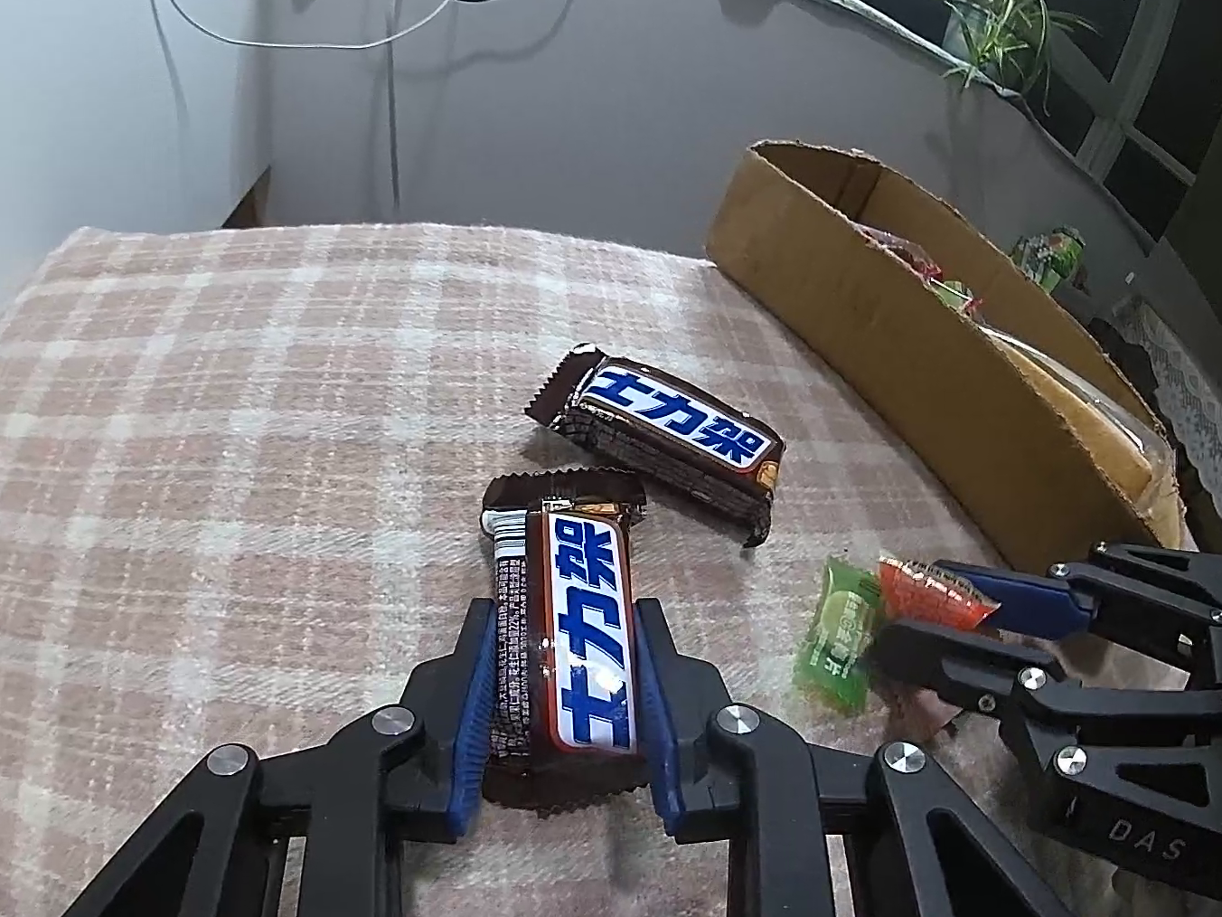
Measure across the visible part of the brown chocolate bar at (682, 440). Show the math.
Real size ≈ 7.0 cm
Endpoints: (558, 366), (772, 494)
Apparent size = √((772 − 558)² + (494 − 366)²) = 249 px
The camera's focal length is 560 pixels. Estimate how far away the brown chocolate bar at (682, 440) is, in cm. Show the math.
Distance from the camera = focal length × real size ÷ apparent size = 560 × 7.0 ÷ 249 = 15.7 cm
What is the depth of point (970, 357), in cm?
15.3
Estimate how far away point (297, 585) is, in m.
0.12
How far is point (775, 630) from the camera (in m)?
0.14
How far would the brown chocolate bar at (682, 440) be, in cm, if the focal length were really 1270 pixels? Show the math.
Distance from the camera = focal length × real size ÷ apparent size = 1270 × 7.0 ÷ 249 = 35.7 cm
